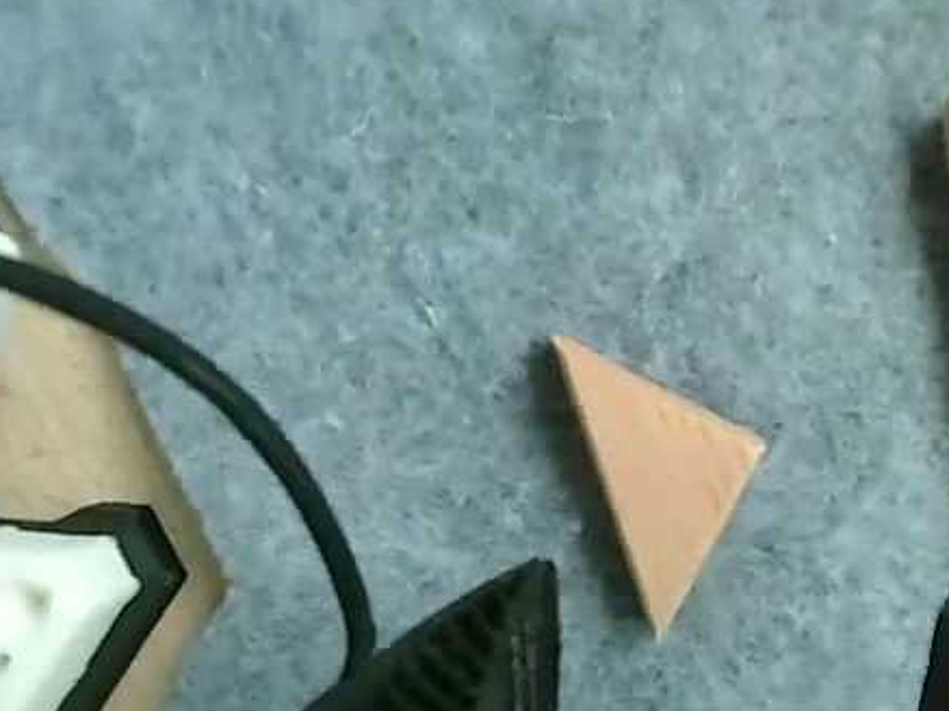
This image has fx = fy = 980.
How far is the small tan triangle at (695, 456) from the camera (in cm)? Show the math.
Physical size ≈ 2.4 cm
Opposite edges: (604, 488), (756, 436)
Apparent size = √((756 − 604)² + (488 − 436)²) = 161 px
Distance from the camera = focal length × physical size ÷ apparent size = 980 × 2.4 ÷ 161 = 14.6 cm
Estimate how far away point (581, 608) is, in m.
0.152
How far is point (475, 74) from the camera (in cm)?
14.6
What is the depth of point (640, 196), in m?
0.147
